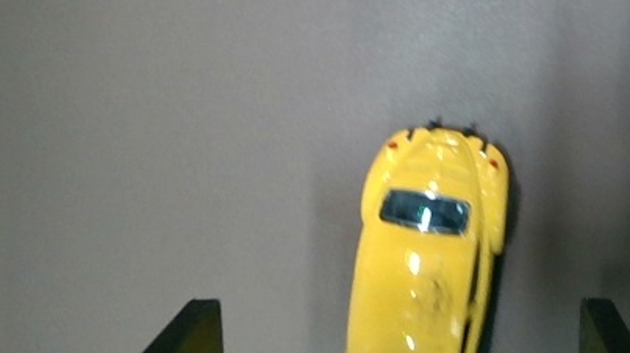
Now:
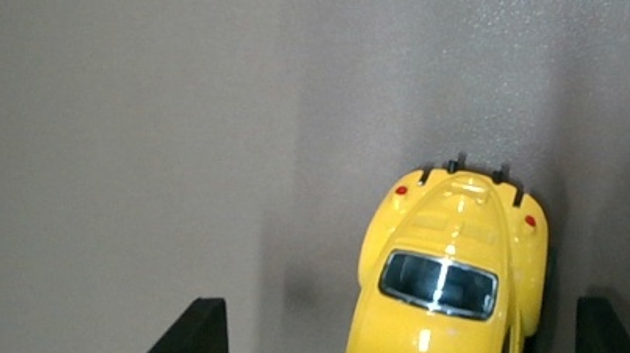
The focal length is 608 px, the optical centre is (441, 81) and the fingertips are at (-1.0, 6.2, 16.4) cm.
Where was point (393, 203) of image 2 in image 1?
[386, 155]
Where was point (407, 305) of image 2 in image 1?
[401, 226]
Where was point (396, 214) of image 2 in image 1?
[389, 163]
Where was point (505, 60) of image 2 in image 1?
[470, 41]
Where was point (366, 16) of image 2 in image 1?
[358, 9]
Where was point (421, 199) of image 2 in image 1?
[408, 151]
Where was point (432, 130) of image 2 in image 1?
[414, 98]
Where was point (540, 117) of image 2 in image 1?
[499, 86]
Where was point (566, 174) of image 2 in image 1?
[521, 129]
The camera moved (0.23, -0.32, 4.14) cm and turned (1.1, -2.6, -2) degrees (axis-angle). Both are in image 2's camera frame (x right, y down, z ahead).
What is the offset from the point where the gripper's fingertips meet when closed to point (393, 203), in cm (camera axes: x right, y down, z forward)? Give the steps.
Match in image 1: (386, 155)
Lens distortion: small
With the camera's turn undone = (386, 155) rotated by (-1.1, 2.6, 2) degrees = (411, 165)
Shift in y = 165 - 203 = -38 px
Pixels from centre = 165 - 81 = 84 px
Depth = (focal length · move down - pixels from centre · move ahead) / shift = (608 · (-0.32) - 84 · 4.14) / (-38) = (-194.56 - 347.76) / (-38) = -542.32 / (-38) = 14.3 cm
Right of the camera = (x - centre x) · depth / focal length = (393 - 441) · 14.3 / 608 = -1.1 cm
Down from the camera = (y - centre y) · depth / focal length = (203 - 81) · 14.3 / 608 = 2.9 cm
Offset = (right, down, depth) - fingertips = (-1.1, 2.9, 14.3) - (-1.0, 6.2, 16.4) = (-0.1, -3.3, -2.1) cm
Between the fingers? no
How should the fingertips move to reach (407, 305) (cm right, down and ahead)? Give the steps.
Match in image 1: (401, 226)
Lens distortion: small
With the camera's turn undone = (401, 226) rotated by (-1.1, 2.6, 2) degrees = (423, 237)
Shift in y = 237 - 305 = -68 px
Pixels from centre = 237 - 81 = 156 px
Depth = (focal length · move down - pixels from centre · move ahead) / shift = (608 · (-0.32) - 156 · 4.14) / (-68) = (-194.56 - 645.84) / (-68) = -840.4 / (-68) = 12.4 cm
Right of the camera = (x - centre x) · depth / focal length = (407 - 441) · 12.4 / 608 = -0.7 cm
Down from the camera = (y - centre y) · depth / focal length = (305 - 81) · 12.4 / 608 = 4.6 cm
Offset = (right, down, depth) - fingertips = (-0.7, 4.6, 12.4) - (-1.0, 6.2, 16.4) = (0.3, -1.6, -4.0) cm
Between the fingers? no
